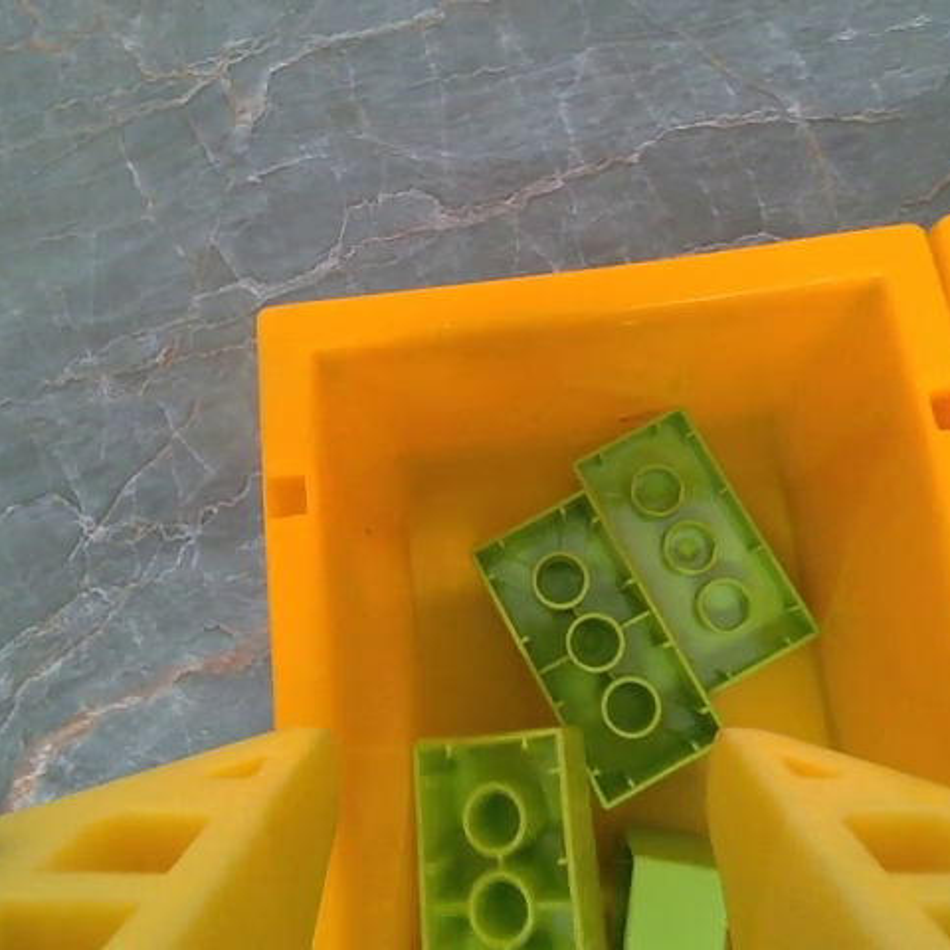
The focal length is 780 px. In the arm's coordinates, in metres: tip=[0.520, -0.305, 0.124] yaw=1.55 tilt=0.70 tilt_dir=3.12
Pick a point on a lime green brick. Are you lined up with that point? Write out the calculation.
Lime green brick: at (509, 875)
Going straight down, the gripper lands at: (526, 728)
Gap right in the picture ≈ -0.003 m
Gap up in the picture ≈ -0.027 m
Picture right, in the arm's axes = (cos(yaw), sin(yaw)) = (cos(1.55), sin(1.55)) = (0.021, 1.000)
Picture up, in the arm's axes = (-sin(yaw), cos(yaw)) = (-1.000, 0.021)
Move = gap right * picture right + gap up * picture up = -0.003 * (0.021, 1.000) + (-0.027) * (-1.000, 0.021) = (0.027, -0.004) m
New position = tip + move = (0.520, -0.305) + (0.027, -0.004) = (0.547, -0.309) m
Length of the move = sqrt(0.027^2 + (-0.004)^2) = 0.027 m
Lined up (within 0.02 m)? 0.027 >= 0.02, so no
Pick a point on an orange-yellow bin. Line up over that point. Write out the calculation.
Orange-yellow bin: at (430, 416)
Going straight down, the gripper lands at: (526, 728)
Gap right in the picture ≈ -0.020 m
Gap up in the picture ≈ 0.066 m
Picture right, in the arm's axes = (cos(yaw), sin(yaw)) = (cos(1.55), sin(1.55)) = (0.021, 1.000)
Picture up, in the arm's axes = (-sin(yaw), cos(yaw)) = (-1.000, 0.021)
Move = gap right * picture right + gap up * picture up = -0.020 * (0.021, 1.000) + 0.066 * (-1.000, 0.021) = (-0.066, -0.019) m
New position = tip + move = (0.520, -0.305) + (-0.066, -0.019) = (0.454, -0.324) m
Length of the move = sqrt((-0.066)^2 + (-0.019)^2) = 0.069 m
Already lined up (within 0.02 m)? 0.069 >= 0.02, so no
